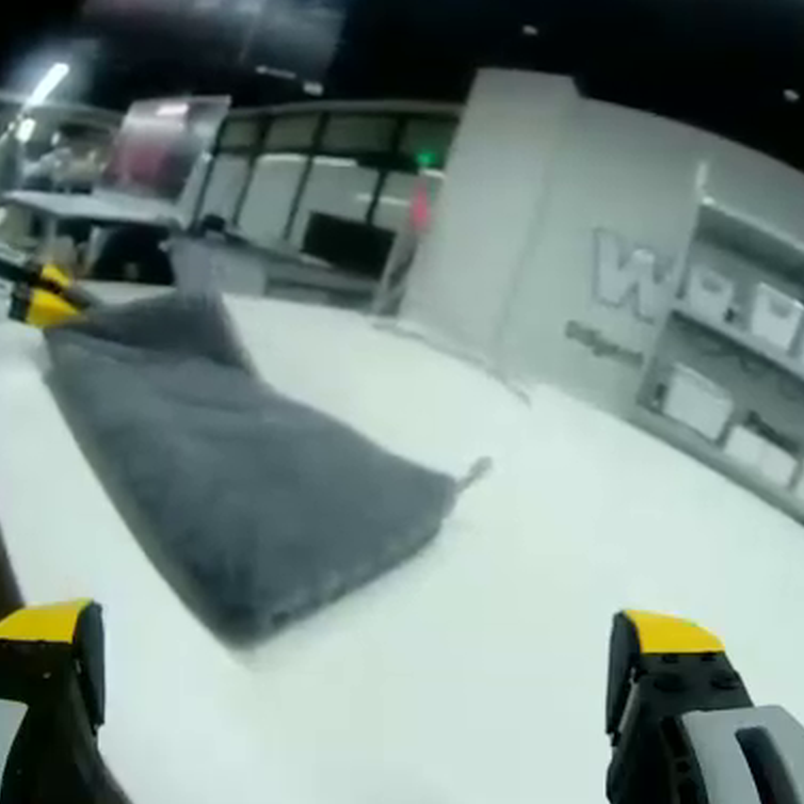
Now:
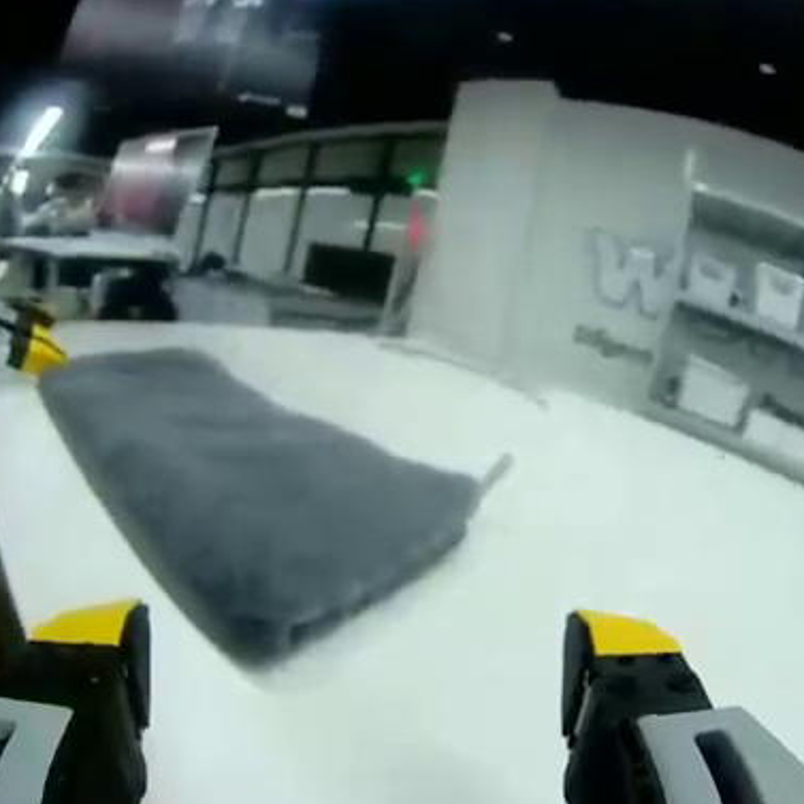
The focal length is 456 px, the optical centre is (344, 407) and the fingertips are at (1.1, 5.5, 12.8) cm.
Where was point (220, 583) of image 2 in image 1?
[213, 569]
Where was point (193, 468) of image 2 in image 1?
[186, 448]
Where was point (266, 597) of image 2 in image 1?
[250, 584]
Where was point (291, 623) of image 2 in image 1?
[271, 611]
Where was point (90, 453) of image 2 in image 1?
[87, 425]
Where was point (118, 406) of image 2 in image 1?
[115, 379]
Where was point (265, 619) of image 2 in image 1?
[248, 605]
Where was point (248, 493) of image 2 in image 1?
[239, 478]
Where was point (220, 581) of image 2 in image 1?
[213, 567]
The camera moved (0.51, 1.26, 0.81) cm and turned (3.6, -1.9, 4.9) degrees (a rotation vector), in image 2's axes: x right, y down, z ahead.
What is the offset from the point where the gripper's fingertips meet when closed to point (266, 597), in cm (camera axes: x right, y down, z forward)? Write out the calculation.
Match in image 1: (250, 584)
Lens distortion: small
Without the rotation = (250, 584) rotated by (-3.6, 1.9, -4.9) degrees = (280, 624)
Parallax in y = 624 − 597 = 27 px
Pixels from centre = 624 − 407 = 217 px
Depth = (focal length × move down − pixels from centre × move ahead) / parallax = (456 × 1.26 − 217 × 0.81) / 27 = (574.56 − 175.77) / 27 = 398.79 / 27 = 14.8 cm
Right of the camera ≈ -2.7 cm
Down from the camera ≈ 6.7 cm
From the fingertips = (right, down, depth) − fingertips = (-2.7, 6.7, 14.8) − (1.1, 5.5, 12.8) = (-3.8, 1.2, 2.0) cm
Between the fingers? no
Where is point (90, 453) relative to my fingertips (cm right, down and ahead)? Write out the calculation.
Match in image 1: (87, 425)
Lens distortion: significant, but it mostly cancels in the depth
Without the rotation = (87, 425) rotated by (-3.6, 1.9, -4.9) degrees = (109, 474)
Parallax in y = 474 − 453 = 21 px
Pixels from centre = 474 − 407 = 67 px
Depth = (focal length × move down − pixels from centre × move ahead) / parallax = (456 × 1.26 − 67 × 0.81) / 21 = (574.56 − 54.27) / 21 = 520.29 / 21 = 24.8 cm
Right of the camera ≈ -15.7 cm
Down from the camera ≈ 2.8 cm
From the fingertips = (right, down, depth) − fingertips = (-15.7, 2.8, 24.8) − (1.1, 5.5, 12.8) = (-16.8, -2.7, 12.0) cm
Between the fingers? no
